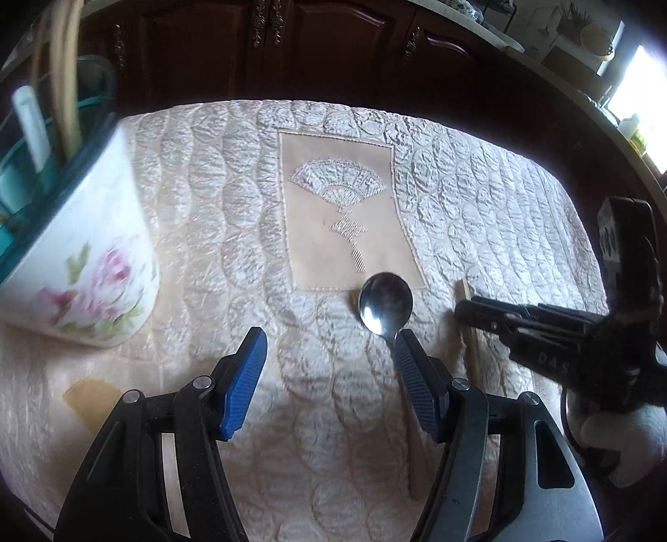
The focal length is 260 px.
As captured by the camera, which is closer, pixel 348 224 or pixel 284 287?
pixel 284 287

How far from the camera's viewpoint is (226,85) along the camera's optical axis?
54.3 centimetres

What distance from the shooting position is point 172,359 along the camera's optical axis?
4.96 inches

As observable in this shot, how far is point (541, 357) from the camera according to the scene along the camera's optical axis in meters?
0.10

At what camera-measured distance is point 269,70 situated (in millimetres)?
541

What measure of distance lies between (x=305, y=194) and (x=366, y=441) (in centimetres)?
17.9

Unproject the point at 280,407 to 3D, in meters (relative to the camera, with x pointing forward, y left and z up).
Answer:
(0.127, 0.027, -0.075)

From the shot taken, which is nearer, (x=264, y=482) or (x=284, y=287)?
(x=264, y=482)

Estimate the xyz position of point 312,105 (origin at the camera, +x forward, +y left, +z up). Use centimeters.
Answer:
(19.1, 1.5, 14.8)

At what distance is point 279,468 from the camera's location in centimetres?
10.9

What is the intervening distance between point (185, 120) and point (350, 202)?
158 mm

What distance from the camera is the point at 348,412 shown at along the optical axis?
134 millimetres

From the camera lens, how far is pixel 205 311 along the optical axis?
0.14m

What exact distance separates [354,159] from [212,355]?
0.601ft

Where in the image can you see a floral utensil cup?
(84, 259)

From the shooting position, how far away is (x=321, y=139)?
193mm

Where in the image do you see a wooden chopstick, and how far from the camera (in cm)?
[464, 292], 19.5 cm

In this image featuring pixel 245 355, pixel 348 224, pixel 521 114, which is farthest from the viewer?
pixel 521 114

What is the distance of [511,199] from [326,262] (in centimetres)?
25.5

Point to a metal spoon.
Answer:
[385, 302]
